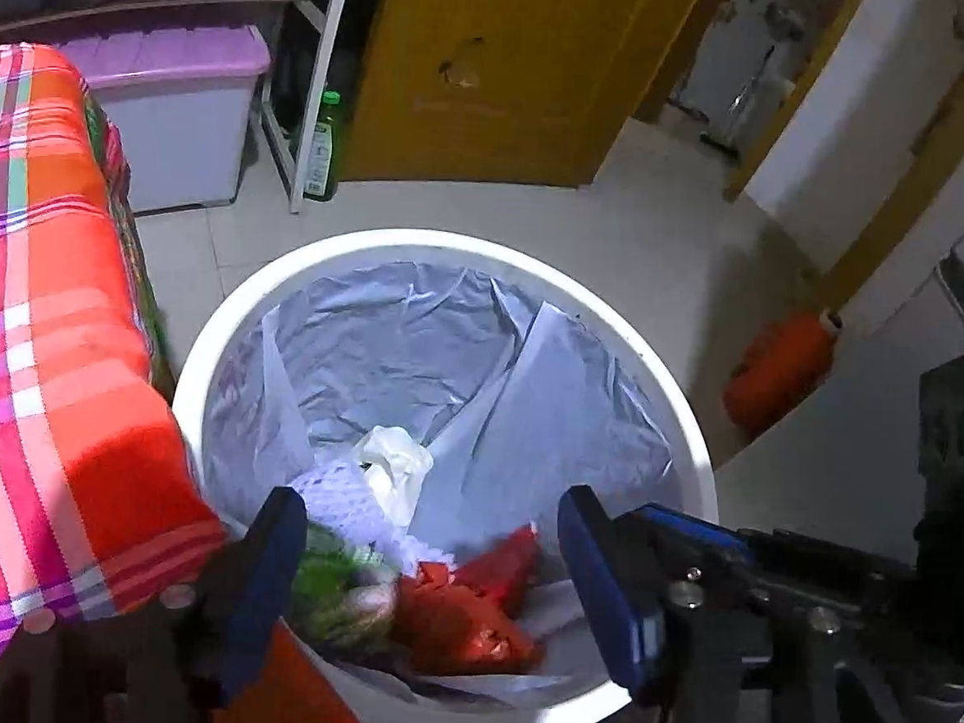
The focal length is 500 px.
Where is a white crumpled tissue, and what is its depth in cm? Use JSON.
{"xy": [397, 460], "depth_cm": 33.4}
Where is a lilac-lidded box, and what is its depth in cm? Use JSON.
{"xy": [179, 120], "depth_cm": 71.2}
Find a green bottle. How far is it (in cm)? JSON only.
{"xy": [325, 148], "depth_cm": 91.9}
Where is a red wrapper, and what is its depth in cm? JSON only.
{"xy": [466, 620], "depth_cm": 23.4}
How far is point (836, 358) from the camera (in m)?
0.76
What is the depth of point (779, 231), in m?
1.98
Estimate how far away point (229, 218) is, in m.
0.92
